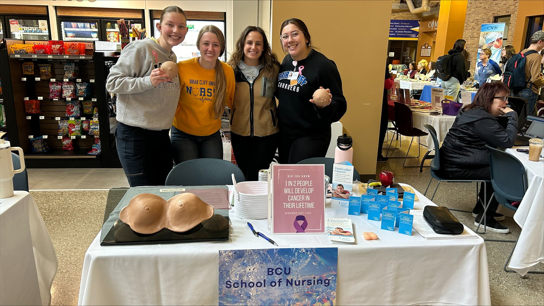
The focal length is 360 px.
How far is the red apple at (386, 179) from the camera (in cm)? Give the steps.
Edges: (385, 170), (385, 187)
Actual size: about 8.6 cm
Size in the image = 187 - 170 = 17 px
Depth = focal length * actual size / size in the image = 360 * 8.6 / 17 = 182.1 cm
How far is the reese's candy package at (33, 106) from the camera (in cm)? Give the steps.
Edges: (24, 106), (39, 106)
Actual size: about 20.2 cm
Size in the image = 39 - 24 = 15 px
Depth = focal length * actual size / size in the image = 360 * 20.2 / 15 = 484.8 cm
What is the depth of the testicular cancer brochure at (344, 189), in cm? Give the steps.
Edges: (344, 161), (340, 207)
Actual size: about 23.0 cm
Size in the image = sqrt((344 - 340)^2 + (207 - 161)^2) = 46 px
Depth = focal length * actual size / size in the image = 360 * 23.0 / 46 = 180.0 cm
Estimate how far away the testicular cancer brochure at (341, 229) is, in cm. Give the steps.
Edges: (326, 230), (353, 230)
Actual size: about 10.9 cm
Size in the image = 353 - 326 = 27 px
Depth = focal length * actual size / size in the image = 360 * 10.9 / 27 = 145.3 cm
